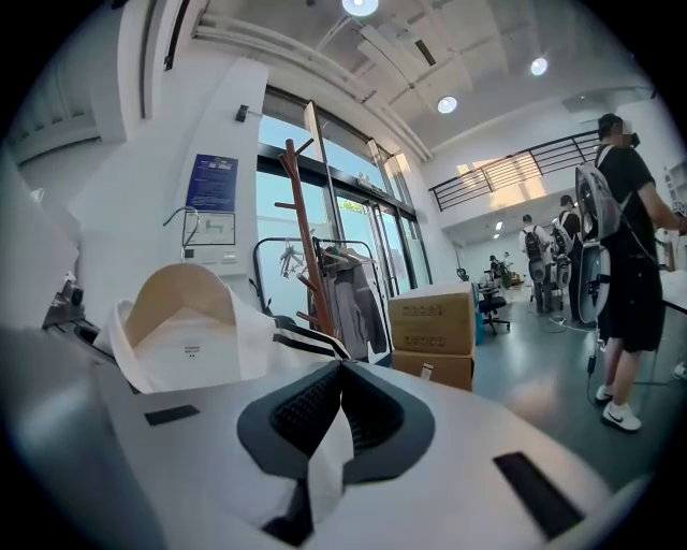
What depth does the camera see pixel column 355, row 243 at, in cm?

About 153.4 centimeters.

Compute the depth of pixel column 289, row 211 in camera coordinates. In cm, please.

Maybe 148.4 centimeters.

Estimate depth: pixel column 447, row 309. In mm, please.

Looks like 569 millimeters.

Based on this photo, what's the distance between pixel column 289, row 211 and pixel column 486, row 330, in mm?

Roughly 3596 millimeters.

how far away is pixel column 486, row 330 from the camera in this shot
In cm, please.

The depth is 230.0 centimeters.

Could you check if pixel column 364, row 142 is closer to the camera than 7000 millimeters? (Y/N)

Y

